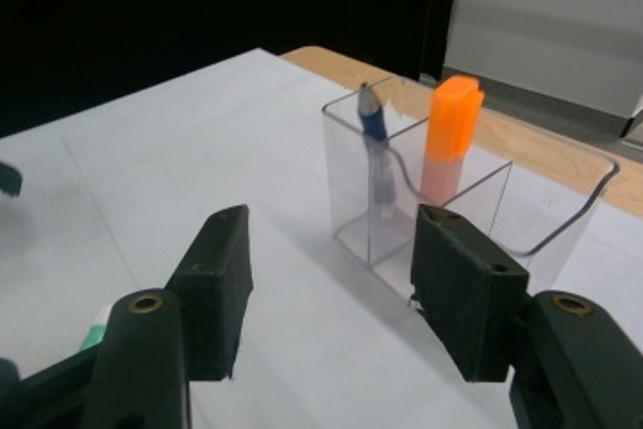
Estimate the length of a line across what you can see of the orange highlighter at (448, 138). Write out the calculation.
Physical span ≈ 2.3 cm
Opposite edges: (428, 133), (469, 145)
Apparent span = √((469 - 428)² + (145 - 133)²) = 43 px
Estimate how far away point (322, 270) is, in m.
0.260
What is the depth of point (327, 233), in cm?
28.5
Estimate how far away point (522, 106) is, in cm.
156.0
